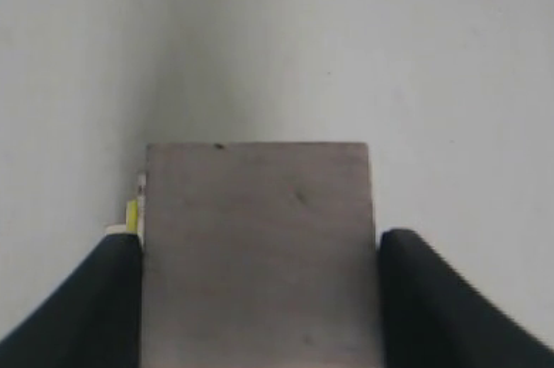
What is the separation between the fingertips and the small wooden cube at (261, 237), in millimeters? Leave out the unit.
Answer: 11
